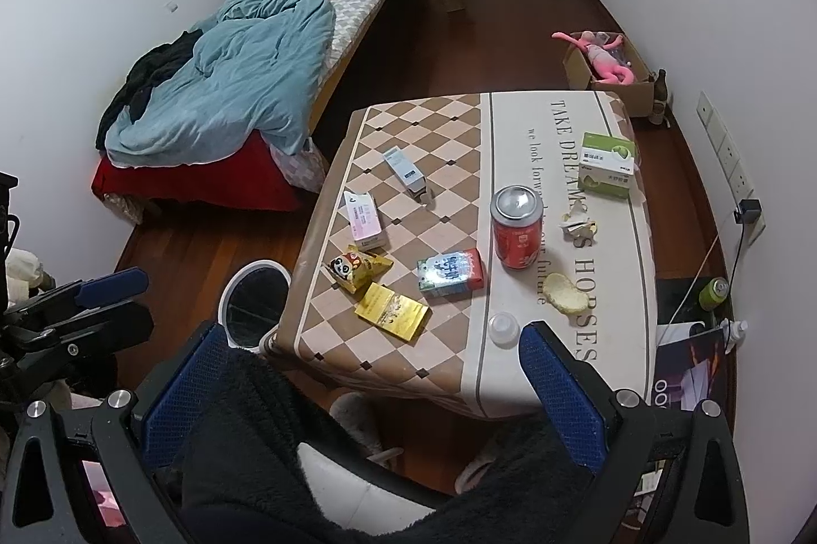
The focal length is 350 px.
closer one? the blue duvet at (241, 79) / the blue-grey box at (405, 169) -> blue-grey box
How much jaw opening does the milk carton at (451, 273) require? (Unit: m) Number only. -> 0.063
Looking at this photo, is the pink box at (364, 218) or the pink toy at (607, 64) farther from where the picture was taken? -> pink toy
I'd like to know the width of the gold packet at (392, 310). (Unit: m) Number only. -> 0.061
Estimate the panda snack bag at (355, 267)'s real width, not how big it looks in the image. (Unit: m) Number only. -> 0.070
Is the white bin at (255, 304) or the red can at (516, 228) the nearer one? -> red can
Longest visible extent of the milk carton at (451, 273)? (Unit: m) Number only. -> 0.095
